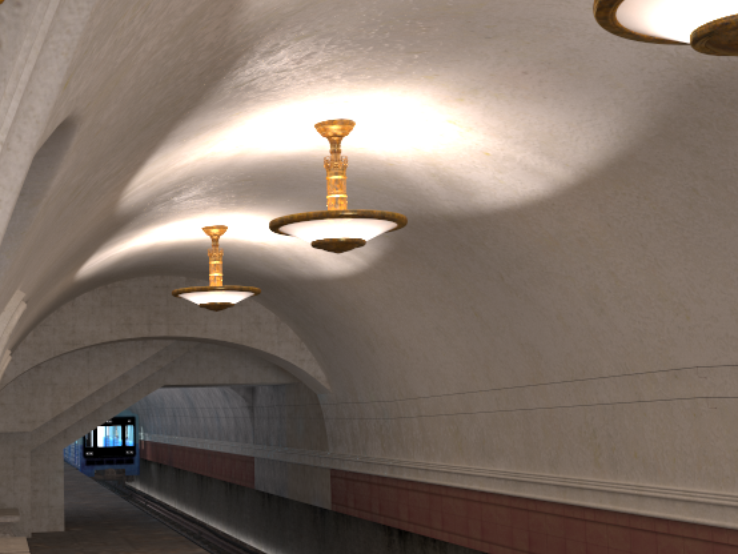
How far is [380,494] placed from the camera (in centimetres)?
1673

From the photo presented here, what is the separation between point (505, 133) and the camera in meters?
8.50

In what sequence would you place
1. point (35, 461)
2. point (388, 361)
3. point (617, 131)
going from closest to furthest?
point (617, 131) < point (388, 361) < point (35, 461)

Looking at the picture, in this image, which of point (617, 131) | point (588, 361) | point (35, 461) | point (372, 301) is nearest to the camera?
point (617, 131)

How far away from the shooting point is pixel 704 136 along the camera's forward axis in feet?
24.0

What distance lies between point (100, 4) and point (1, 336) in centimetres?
399

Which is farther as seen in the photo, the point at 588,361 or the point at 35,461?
the point at 35,461

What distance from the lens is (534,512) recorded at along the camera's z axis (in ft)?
39.7

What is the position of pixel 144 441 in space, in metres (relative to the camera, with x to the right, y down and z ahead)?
(-8.11, 5.96, 42.06)

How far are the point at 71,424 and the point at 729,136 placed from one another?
542 inches

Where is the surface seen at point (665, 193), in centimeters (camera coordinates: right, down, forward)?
(196, -55, 815)

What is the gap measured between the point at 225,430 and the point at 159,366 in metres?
8.42

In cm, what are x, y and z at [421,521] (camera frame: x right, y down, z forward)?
(67, 312, 1516)

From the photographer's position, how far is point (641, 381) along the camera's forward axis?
9923 mm

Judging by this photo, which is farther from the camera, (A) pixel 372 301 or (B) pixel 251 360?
(B) pixel 251 360

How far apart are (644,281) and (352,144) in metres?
2.46

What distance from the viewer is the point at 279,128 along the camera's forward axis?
28.2 feet

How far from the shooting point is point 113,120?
4.71 meters

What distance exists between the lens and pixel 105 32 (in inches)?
112

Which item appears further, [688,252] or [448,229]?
[448,229]

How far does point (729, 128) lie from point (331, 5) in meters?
2.68

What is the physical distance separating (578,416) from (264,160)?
3797 mm

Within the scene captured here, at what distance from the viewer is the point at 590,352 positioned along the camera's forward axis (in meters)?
10.5
